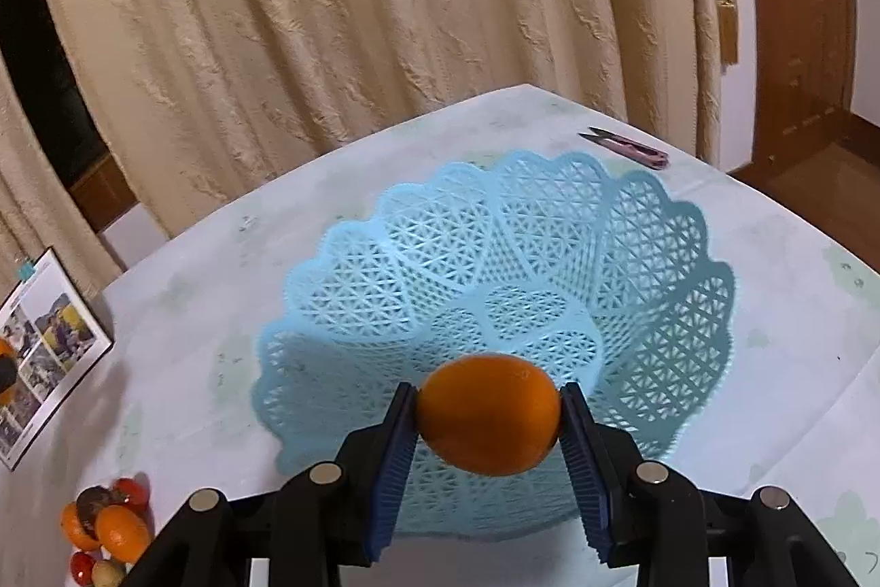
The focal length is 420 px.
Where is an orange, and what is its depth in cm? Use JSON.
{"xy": [487, 410], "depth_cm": 10.0}
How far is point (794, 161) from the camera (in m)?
1.402
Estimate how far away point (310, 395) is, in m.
0.178
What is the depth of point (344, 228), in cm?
23.7
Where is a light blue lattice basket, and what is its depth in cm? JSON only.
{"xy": [582, 272], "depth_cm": 22.9}
